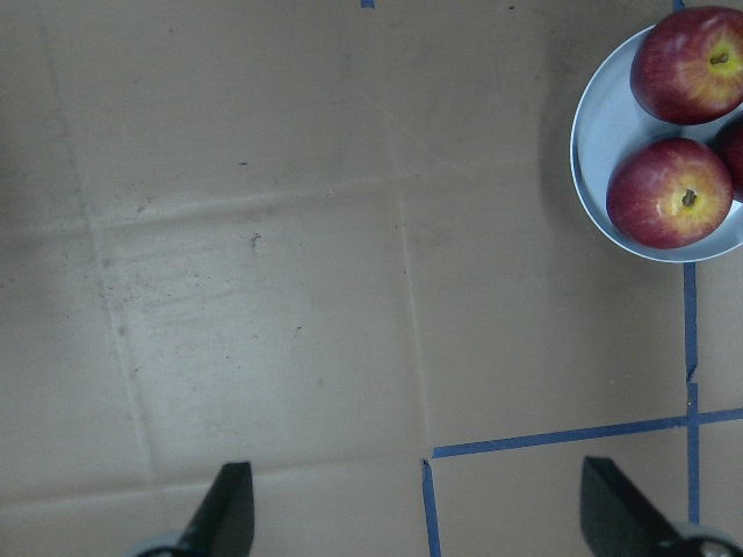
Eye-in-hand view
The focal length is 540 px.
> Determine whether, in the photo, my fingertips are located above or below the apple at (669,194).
The fingertips appear below the apple at (669,194) in the photo.
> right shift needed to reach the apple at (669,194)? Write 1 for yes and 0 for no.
1
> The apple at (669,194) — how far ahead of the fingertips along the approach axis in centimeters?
Approximately 21.9 cm.
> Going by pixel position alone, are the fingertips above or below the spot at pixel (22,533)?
The fingertips appear above the spot at pixel (22,533) in the photo.
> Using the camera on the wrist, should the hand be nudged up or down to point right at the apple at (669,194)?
Up, in the camera frame.
